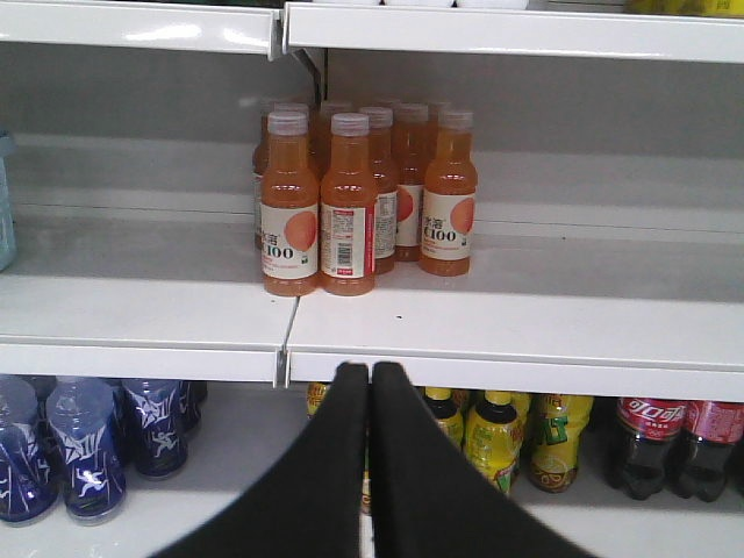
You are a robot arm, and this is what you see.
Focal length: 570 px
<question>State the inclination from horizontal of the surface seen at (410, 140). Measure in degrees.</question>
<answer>82°.</answer>
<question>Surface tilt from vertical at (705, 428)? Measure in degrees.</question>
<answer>1°.</answer>
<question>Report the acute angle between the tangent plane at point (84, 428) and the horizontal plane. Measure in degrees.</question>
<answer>86°.</answer>
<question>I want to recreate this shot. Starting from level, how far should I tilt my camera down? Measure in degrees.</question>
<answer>26°.</answer>
